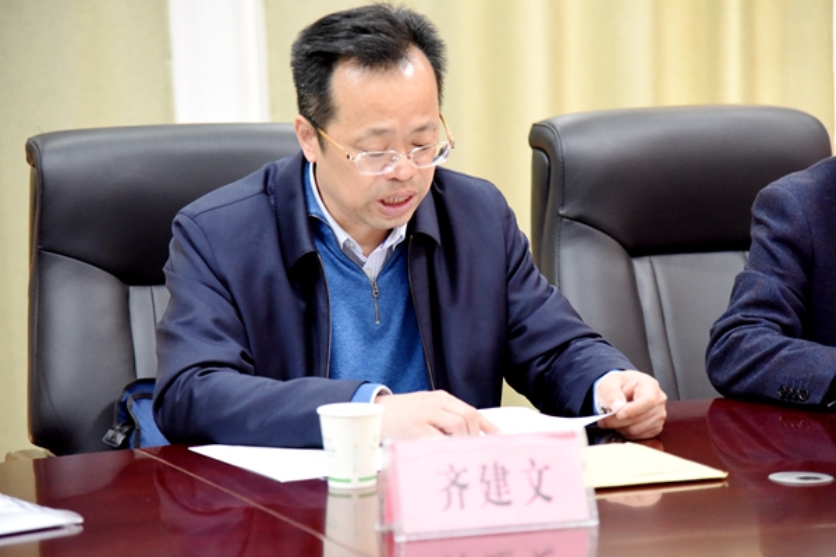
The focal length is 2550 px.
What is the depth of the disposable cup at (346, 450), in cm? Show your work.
Edge pixels: (350, 402), (350, 488)
Actual size ≈ 9.4 cm
Size in pixels = 488 - 402 = 86 px
Depth = focal length · actual size / size in pixels = 2550 · 9.4 / 86 = 278.7 cm
